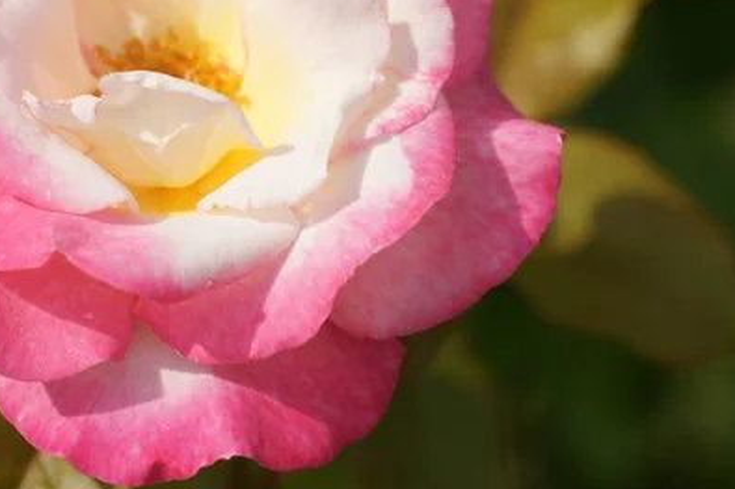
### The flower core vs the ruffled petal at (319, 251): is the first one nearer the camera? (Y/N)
N

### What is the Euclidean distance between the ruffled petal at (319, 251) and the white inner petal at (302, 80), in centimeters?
approx 3.1 cm

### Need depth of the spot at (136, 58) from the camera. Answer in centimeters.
Close to 27.1 cm.

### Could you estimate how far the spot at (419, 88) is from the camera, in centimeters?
I'd estimate 23.2 cm.

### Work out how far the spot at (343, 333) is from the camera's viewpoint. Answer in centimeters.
About 23.4 cm from the camera.

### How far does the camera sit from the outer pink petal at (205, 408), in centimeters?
It's 22.4 cm away.

